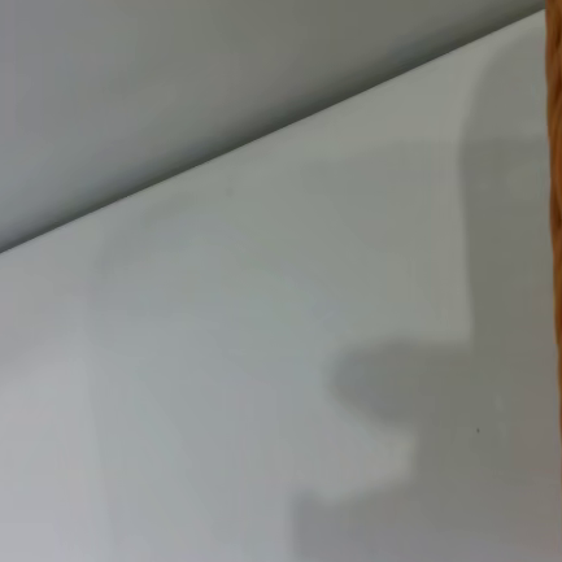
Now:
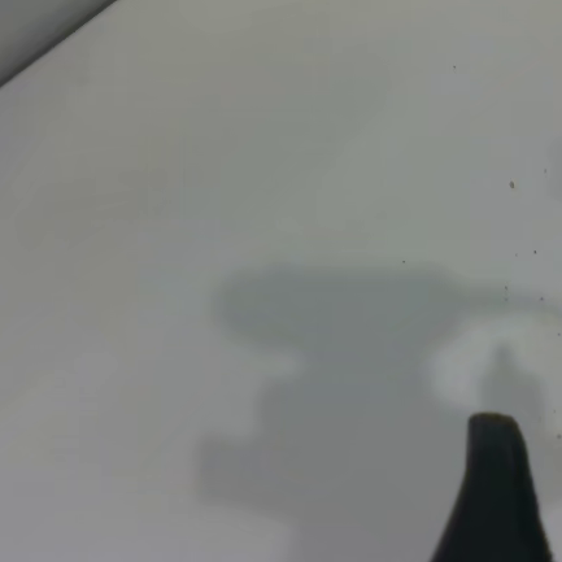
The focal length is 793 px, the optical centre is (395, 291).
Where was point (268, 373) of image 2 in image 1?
[312, 500]
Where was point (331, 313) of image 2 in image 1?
[388, 457]
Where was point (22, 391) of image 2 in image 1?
[88, 454]
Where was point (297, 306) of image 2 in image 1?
[357, 442]
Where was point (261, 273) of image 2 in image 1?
[332, 400]
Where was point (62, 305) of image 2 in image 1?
[147, 383]
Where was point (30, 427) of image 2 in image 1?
[84, 490]
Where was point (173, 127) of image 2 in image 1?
[291, 245]
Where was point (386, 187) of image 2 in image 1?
[472, 348]
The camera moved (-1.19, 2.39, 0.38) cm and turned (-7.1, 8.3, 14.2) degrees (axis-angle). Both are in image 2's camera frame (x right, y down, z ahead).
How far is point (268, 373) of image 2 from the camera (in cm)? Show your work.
In image 1: (312, 500)
Lens distortion: small
Corrected for the turn = (312, 500) rotated by (7.1, -8.3, -14.2) degrees = (240, 430)
Parallax in y = 430 − 373 = 57 px
Pixels from centre = 430 − 291 = 139 px
Depth = (focal length × move down − pixels from centre × move ahead) / parallax = (793 × 2.39 − 139 × 0.38) / 57 = (1895.27 − 52.82) / 57 = 1842.45 / 57 = 32.3 cm
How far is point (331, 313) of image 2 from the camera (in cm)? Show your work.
In image 1: (388, 457)
Lens distortion: small
Corrected for the turn = (388, 457) rotated by (7.1, -8.3, -14.2) degrees = (303, 369)
Parallax in y = 369 − 313 = 56 px
Pixels from centre = 369 − 291 = 78 px
Depth = (focal length × move down − pixels from centre × move ahead) / parallax = (793 × 2.39 − 78 × 0.38) / 56 = (1895.27 − 29.64) / 56 = 1865.63 / 56 = 33.3 cm
